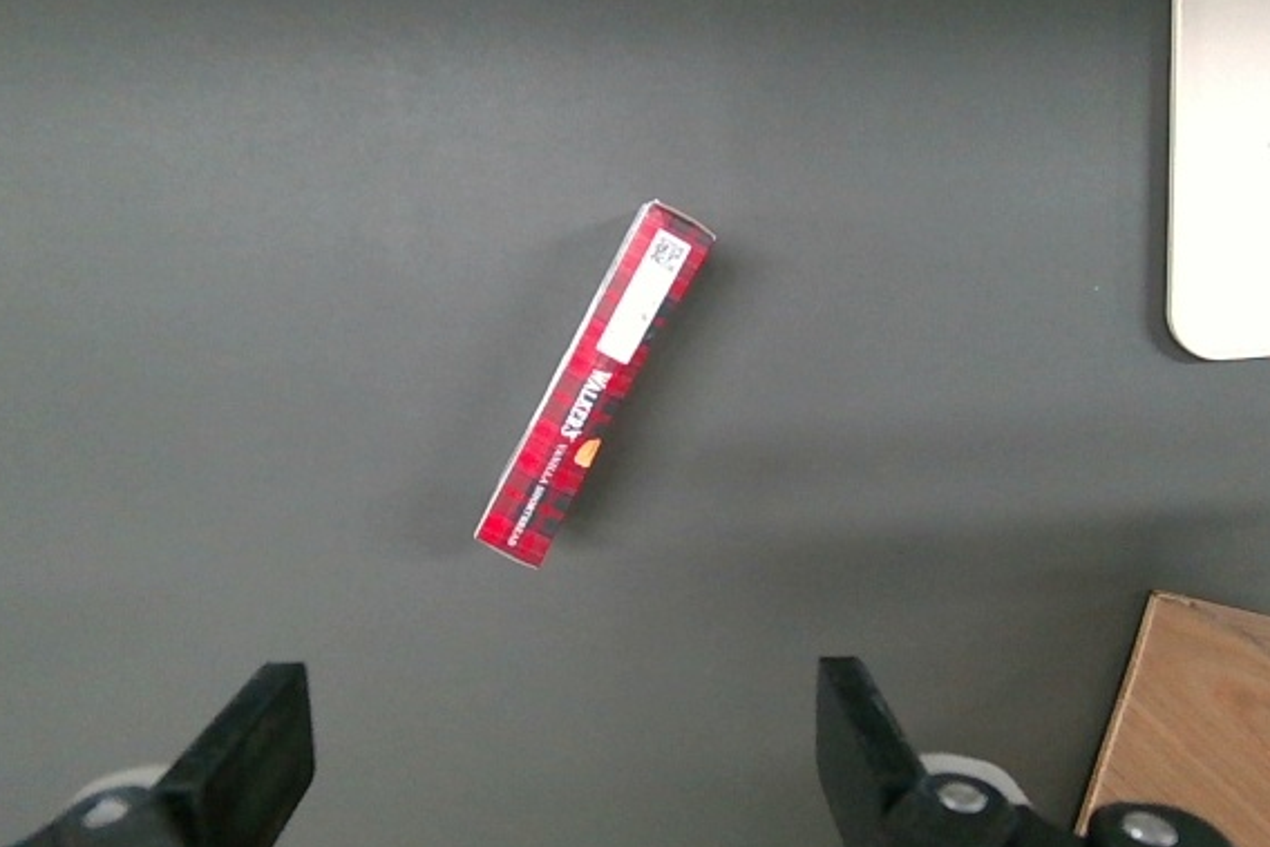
How wide do my fingers need to spread to hold the red box at column 662, row 253? Report lengths in cm. 4
Determine the length of the red box at column 662, row 253. Report lengths in cm. 22
